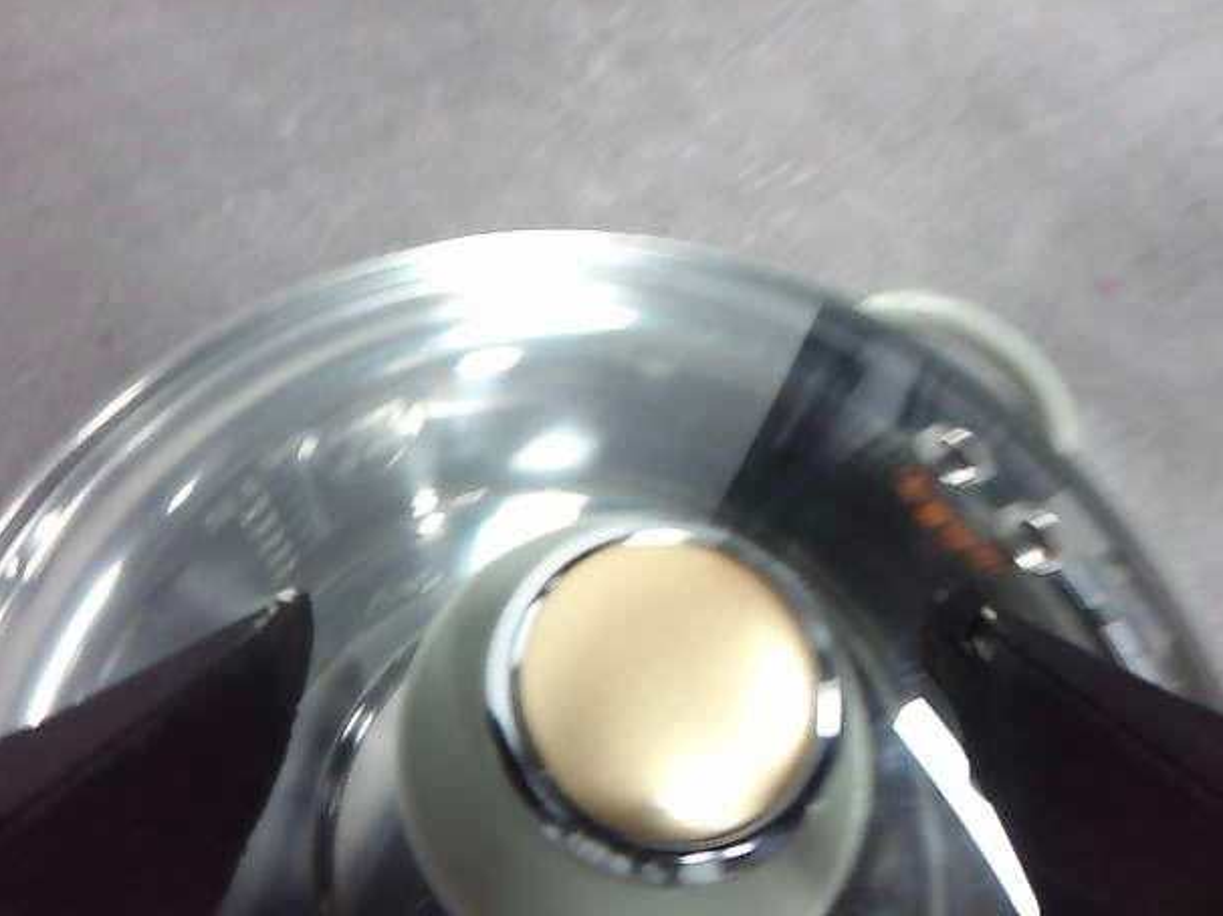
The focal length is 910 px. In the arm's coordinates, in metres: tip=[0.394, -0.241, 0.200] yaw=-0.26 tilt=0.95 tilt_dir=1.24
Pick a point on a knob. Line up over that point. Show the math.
Knob: pixel (662, 705)
Where the gripper would land: (624, 617)
Offset right in the picture ≈ 0.005 m
Offset up in the picture ≈ -0.013 m
Picture right, in the arm's axes = (cos(yaw), sin(yaw)) = (cos(-0.26), sin(-0.26)) = (0.966, -0.257)
Picture up, in the arm's axes = (-sin(yaw), cos(yaw)) = (0.257, 0.966)
Move = offset right × picture right + offset up × picture up = 0.005 × (0.966, -0.257) + (-0.013) × (0.257, 0.966) = (0.001, -0.014) m
Target = tip + move = (0.394, -0.241) + (0.001, -0.014) = (0.395, -0.255) m
Length of the move = √(0.001² + (-0.014)²) = 0.014 m
Lined up before moving (within 0.02 m)? 0.014 < 0.02, so yes
